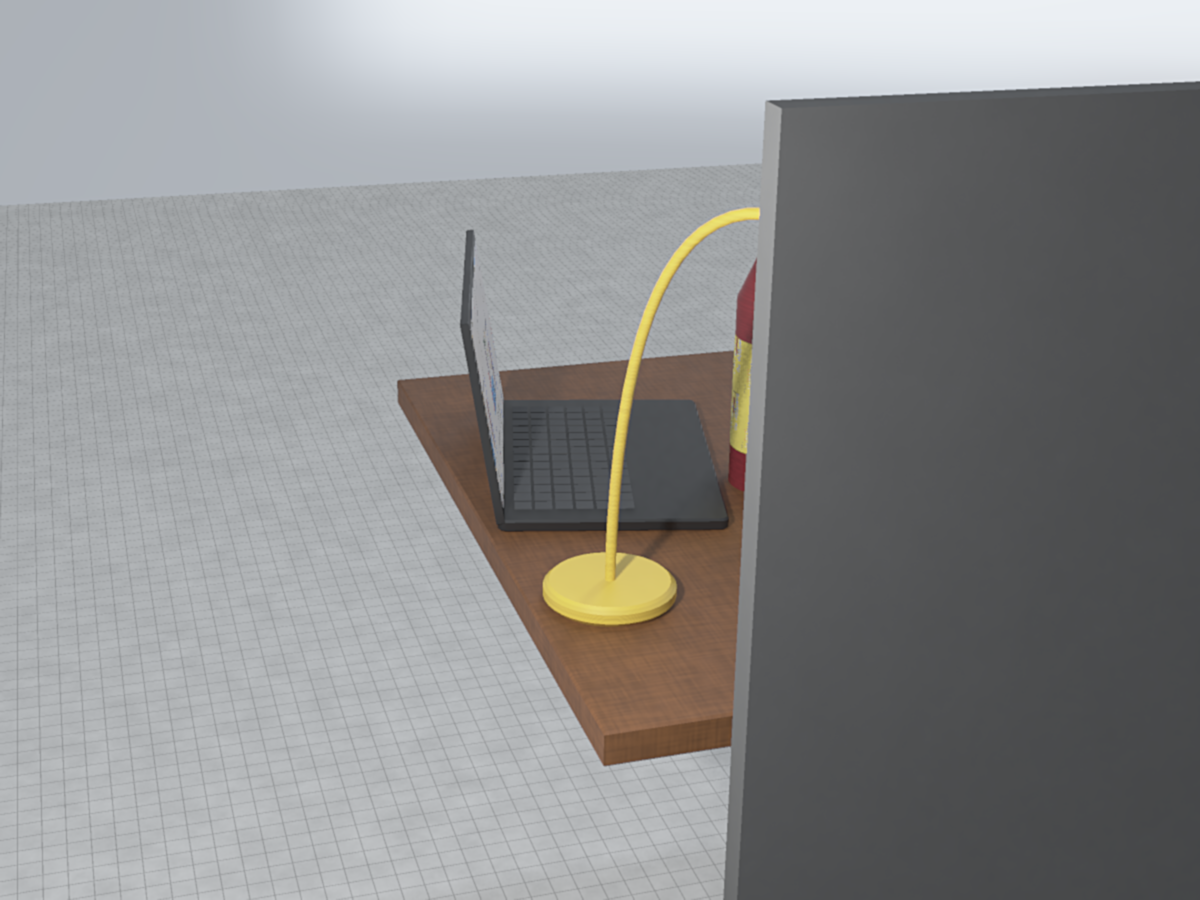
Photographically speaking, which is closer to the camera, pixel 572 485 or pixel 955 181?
pixel 955 181

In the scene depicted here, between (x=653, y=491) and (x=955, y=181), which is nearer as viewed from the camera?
(x=955, y=181)

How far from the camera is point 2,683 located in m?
2.773

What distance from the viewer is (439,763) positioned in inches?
101.48

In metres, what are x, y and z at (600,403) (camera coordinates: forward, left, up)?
(1.844, -0.001, 0.050)

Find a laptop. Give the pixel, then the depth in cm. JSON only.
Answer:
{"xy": [575, 448], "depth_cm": 172.3}

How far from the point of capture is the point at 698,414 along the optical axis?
5.984 ft

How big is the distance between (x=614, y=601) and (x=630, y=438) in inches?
14.66

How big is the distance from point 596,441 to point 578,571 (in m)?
0.306

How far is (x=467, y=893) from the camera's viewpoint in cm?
228.8

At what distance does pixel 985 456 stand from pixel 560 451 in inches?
32.81

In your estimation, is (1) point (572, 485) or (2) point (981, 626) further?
(1) point (572, 485)

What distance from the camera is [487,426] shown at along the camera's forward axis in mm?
1528

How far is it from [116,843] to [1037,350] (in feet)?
5.990

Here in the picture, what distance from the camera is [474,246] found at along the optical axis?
1.745m

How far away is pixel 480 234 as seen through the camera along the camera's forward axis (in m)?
5.343

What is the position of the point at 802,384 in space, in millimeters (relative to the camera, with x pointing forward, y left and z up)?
(868, -102, 33)

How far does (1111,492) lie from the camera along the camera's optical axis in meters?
0.953
